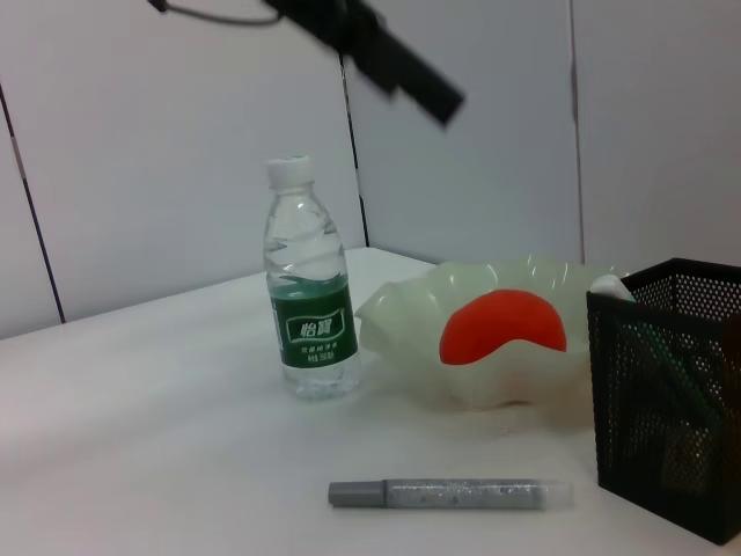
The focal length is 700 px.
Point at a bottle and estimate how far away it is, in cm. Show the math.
Position in the image: (305, 254)
Endpoints: (290, 157), (324, 397)
Apparent span = sqrt((324 - 290)^2 + (397 - 157)^2) = 242 px
Physical span ≈ 17.6 cm
Depth = focal length * physical span / apparent span = 700 * 17.6 / 242 = 50.9 cm
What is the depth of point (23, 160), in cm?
76.6
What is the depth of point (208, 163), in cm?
86.0
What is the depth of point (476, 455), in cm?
42.5
